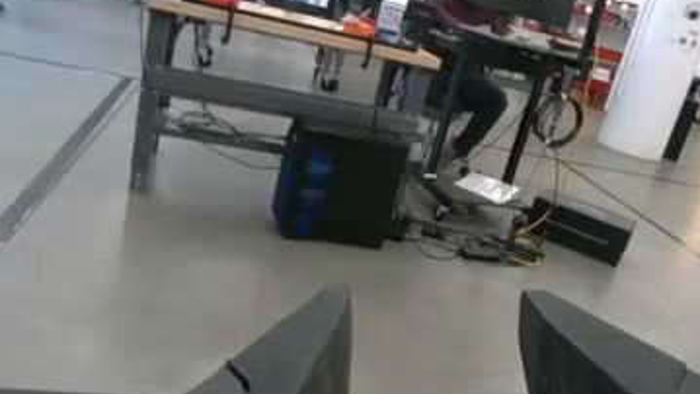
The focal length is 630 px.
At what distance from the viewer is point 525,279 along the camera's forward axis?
2138mm

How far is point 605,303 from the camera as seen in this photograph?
6.809 ft

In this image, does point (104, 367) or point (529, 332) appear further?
point (104, 367)

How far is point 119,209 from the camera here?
83.56 inches

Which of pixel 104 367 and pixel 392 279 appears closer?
pixel 104 367

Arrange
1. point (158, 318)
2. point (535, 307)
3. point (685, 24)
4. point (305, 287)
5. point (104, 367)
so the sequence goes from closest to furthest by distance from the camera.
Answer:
point (535, 307) → point (104, 367) → point (158, 318) → point (305, 287) → point (685, 24)

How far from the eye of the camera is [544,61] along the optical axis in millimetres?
2296

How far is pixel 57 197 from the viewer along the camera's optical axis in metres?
2.104

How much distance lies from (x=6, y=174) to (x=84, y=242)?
549mm

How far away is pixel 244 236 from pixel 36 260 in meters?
0.628

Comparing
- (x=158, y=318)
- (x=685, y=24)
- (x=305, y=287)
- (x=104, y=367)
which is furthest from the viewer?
(x=685, y=24)

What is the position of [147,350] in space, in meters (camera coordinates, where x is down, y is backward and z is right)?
(0.355, -1.481, -0.468)

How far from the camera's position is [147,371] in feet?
4.621

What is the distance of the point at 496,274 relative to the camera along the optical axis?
2.212m

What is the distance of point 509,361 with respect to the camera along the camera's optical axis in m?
1.708

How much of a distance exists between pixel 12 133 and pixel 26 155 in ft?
0.778

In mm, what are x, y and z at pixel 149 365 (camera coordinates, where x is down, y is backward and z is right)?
(379, -1431, -448)

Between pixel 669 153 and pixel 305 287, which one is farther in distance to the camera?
pixel 669 153

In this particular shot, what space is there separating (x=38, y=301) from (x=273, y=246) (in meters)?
0.743

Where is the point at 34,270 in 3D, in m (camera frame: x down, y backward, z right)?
(0.193, -1.692, -0.828)

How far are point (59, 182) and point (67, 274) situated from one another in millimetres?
609

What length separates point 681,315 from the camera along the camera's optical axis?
2.095m

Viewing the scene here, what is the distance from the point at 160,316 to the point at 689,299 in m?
1.825
